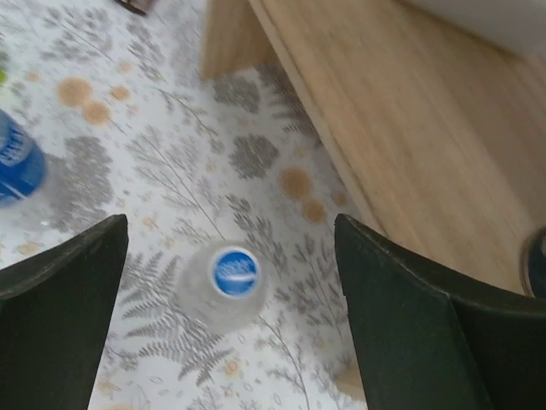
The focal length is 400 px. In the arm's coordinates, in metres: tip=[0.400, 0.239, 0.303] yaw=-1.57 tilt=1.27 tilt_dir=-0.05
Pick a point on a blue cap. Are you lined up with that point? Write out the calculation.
Blue cap: pixel (235, 273)
Spot straight below the gripper: (211, 260)
Offset right in the image ≈ 0.015 m
Offset up in the image ≈ -0.006 m
Image right, in the arm's axes = (cos(yaw), sin(yaw)) = (cos(-1.57), sin(-1.57)) = (0.001, -1.000)
Image up, in the arm's axes = (-sin(yaw), cos(yaw)) = (1.000, 0.001)
Move = offset right · image right + offset up · image up = 0.015 · (0.001, -1.000) + (-0.006) · (1.000, 0.001) = (-0.006, -0.015) m
New position = tip + move = (0.400, 0.239) + (-0.006, -0.015) = (0.394, 0.224) m
Length of the move = √((-0.006)² + (-0.015)²) = 0.016 m
Lined up (within 0.02 m)? 0.016 < 0.02, so yes
